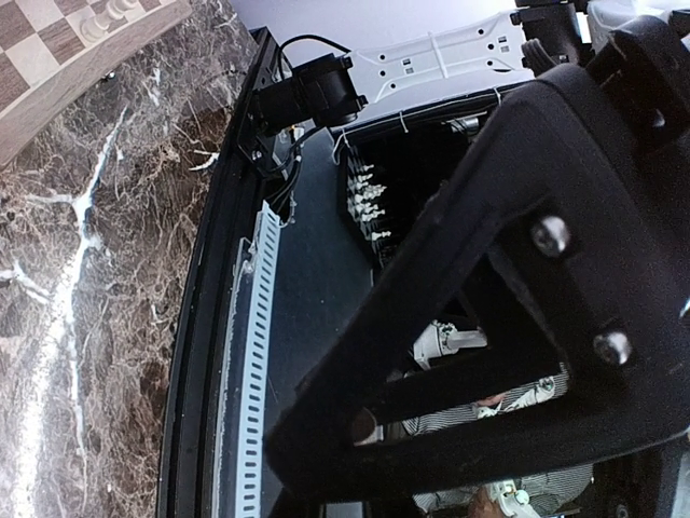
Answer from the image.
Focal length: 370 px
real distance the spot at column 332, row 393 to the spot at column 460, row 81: 0.730 metres.
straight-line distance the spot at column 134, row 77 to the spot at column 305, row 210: 0.324 metres.
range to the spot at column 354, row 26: 0.554 metres.
